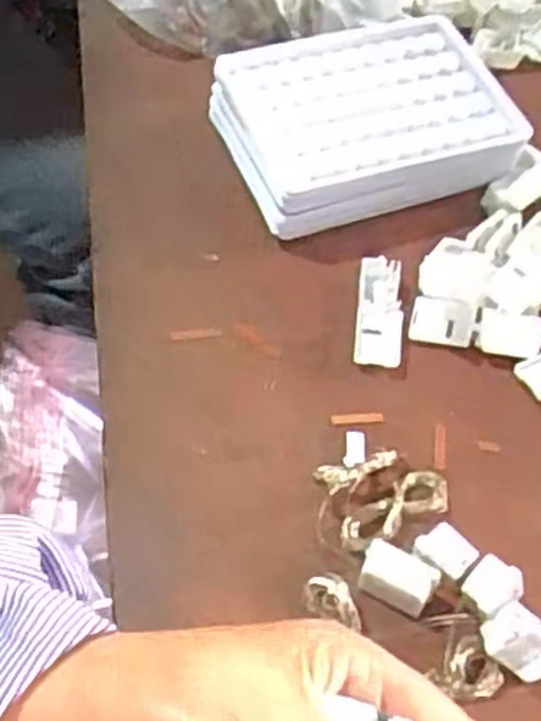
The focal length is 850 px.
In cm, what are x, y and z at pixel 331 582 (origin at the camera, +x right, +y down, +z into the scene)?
(2.3, 8.5, 32.7)

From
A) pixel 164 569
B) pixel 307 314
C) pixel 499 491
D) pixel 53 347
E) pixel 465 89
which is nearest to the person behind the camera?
pixel 164 569

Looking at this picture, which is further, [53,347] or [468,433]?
[53,347]

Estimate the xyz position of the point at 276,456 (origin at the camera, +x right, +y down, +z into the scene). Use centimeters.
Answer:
(0.2, 4.1, 36.1)

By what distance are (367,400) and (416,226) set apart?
4.42 inches

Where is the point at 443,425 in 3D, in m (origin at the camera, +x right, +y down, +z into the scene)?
(0.073, 0.028, 0.378)

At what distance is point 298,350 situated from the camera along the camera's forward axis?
39.2 centimetres

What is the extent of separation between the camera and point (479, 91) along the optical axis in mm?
462

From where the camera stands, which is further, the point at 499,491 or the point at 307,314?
the point at 307,314

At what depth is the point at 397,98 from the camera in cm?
44.6

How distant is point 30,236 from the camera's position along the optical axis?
0.71m

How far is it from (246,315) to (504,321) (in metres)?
0.12

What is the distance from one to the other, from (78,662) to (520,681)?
6.63 inches

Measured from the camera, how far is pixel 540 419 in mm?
386

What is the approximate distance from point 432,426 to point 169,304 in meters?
0.13

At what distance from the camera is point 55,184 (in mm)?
687

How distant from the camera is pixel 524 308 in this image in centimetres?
40.2

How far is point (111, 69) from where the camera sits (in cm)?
52.2

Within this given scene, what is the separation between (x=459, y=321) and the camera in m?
0.40

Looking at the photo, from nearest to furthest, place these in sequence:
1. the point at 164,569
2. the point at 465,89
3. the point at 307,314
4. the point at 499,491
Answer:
the point at 164,569, the point at 499,491, the point at 307,314, the point at 465,89

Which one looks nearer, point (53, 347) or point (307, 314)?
point (307, 314)

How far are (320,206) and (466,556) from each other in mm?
178
